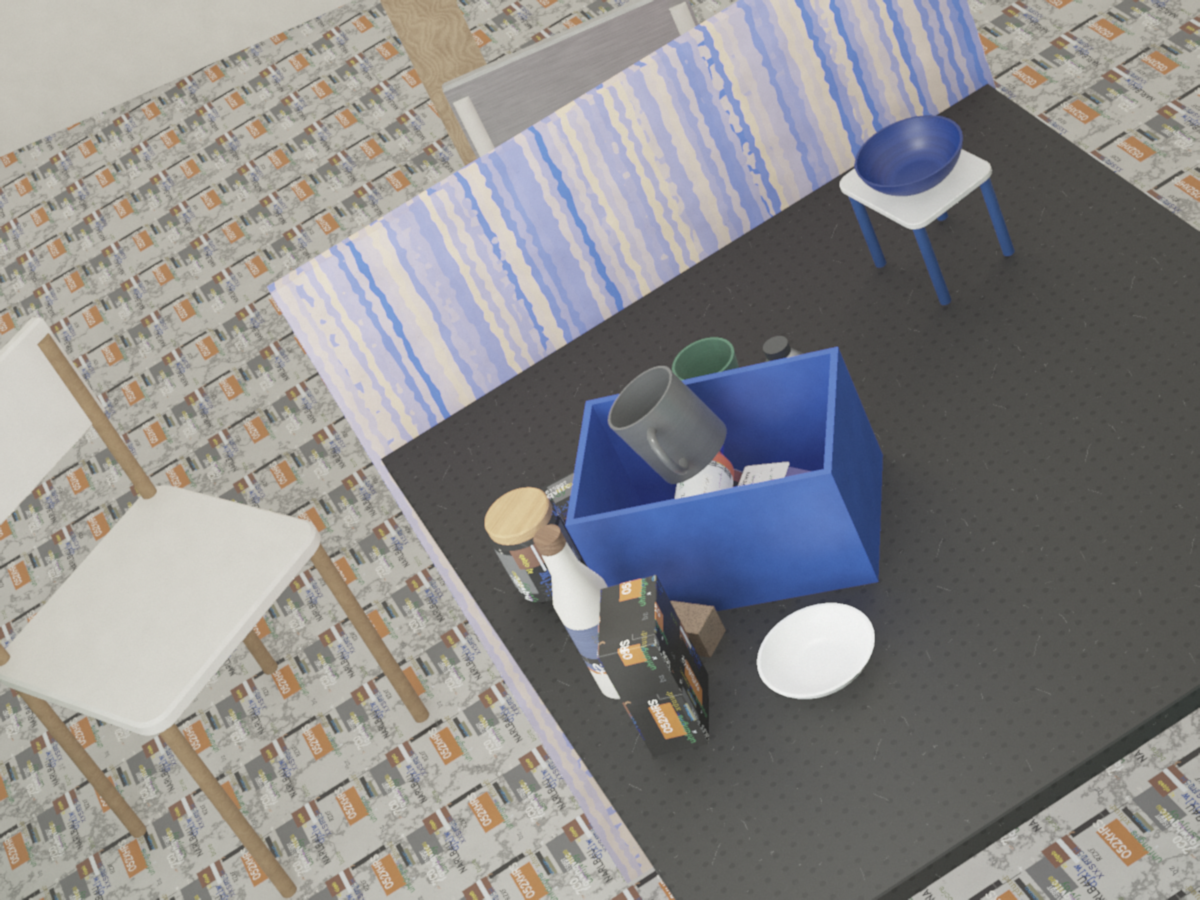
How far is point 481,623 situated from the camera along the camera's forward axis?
130.68 inches

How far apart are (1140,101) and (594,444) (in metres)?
2.25

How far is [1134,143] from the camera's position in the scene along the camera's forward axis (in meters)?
4.52

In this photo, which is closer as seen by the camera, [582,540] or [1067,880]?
[582,540]

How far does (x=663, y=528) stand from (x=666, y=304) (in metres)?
0.59

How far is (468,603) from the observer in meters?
3.29

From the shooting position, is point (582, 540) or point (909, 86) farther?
point (909, 86)

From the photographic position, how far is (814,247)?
10.141ft

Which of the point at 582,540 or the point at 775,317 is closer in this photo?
the point at 582,540

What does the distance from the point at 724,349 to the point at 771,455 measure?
161 mm

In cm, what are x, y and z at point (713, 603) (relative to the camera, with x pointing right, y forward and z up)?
(12.6, 267.1, -17.0)

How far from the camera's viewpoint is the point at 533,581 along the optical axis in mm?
2766

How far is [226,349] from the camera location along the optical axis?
517.4 centimetres

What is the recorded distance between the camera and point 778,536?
2.59 m

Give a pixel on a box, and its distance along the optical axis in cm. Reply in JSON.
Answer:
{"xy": [653, 666], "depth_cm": 246.2}

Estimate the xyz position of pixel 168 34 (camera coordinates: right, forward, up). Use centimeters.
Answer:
(-108.8, 609.0, 104.8)

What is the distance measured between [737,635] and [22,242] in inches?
143.05

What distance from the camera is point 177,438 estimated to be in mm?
5000
